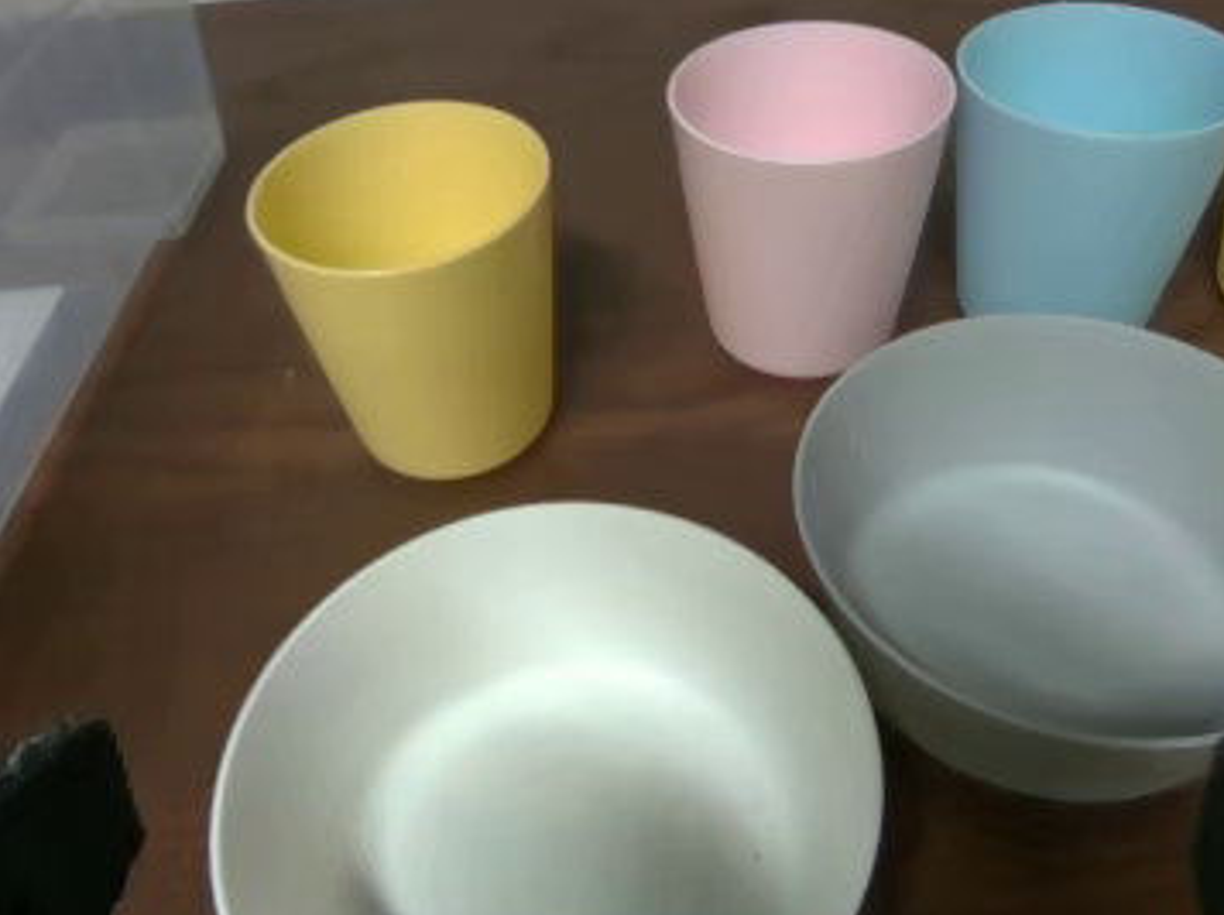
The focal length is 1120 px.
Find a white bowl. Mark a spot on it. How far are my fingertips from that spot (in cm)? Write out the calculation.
Where the fingertips would meet: at (642, 822), depth ≈ 9.5 cm
White bowl: at (553, 779), depth ≈ 24.2 cm
Ahead = object depth - fingertip depth = 24.2 - 9.5 = 14.7 cm
Right of the fingertips ≈ -2.0 cm
Down from the fingertips ≈ 4.5 cm
Total distance = sqrt(ahead^2 + right^2 + down^2) = sqrt(14.7^2 + (-2.0)^2 + 4.5^2) = 15.5 cm
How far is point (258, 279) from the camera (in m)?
0.393
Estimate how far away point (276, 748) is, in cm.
21.1
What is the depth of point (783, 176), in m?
0.275
